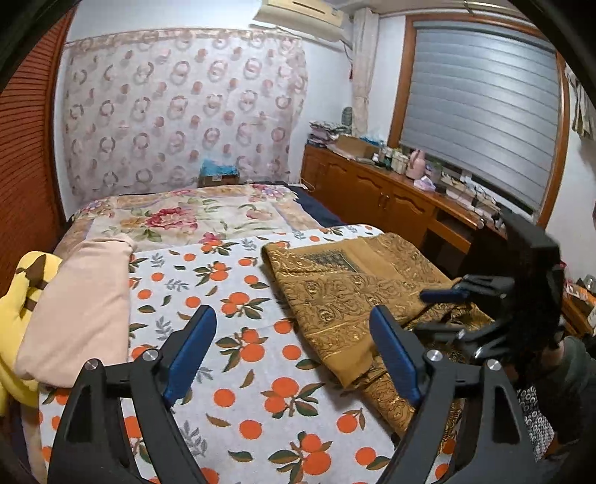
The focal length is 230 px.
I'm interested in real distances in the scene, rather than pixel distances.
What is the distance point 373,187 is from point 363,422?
5.385 feet

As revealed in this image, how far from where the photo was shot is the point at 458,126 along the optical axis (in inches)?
47.72

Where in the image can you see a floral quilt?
[194,212]

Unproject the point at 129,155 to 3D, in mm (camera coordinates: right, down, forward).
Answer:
(-1349, -791, 1437)

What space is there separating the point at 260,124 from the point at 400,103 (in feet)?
4.239

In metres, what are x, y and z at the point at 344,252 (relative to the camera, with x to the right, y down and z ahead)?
(0.098, 0.003, 0.423)

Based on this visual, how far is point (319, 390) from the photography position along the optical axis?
20.1 centimetres

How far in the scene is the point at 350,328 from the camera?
0.253 meters

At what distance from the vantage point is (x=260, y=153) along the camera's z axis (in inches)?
79.89

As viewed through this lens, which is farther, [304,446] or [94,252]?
[94,252]

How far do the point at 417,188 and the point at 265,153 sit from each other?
1.398 meters

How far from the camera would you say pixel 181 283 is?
0.967 ft

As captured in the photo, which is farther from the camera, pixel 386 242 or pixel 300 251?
pixel 386 242

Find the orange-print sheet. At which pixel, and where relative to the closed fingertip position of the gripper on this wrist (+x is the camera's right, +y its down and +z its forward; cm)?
(224,283), offset (-9.4, 1.1, 18.0)

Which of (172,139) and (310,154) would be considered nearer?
(172,139)

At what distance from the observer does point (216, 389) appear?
185mm

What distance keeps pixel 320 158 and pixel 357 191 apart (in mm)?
567

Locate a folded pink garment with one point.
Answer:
[78,305]

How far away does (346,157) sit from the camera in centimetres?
177.3

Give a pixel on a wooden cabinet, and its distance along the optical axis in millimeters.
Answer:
[391,194], 1451 millimeters

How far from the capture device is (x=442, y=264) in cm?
143.4

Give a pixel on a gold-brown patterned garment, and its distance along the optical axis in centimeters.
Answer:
(335, 294), 29.9 centimeters
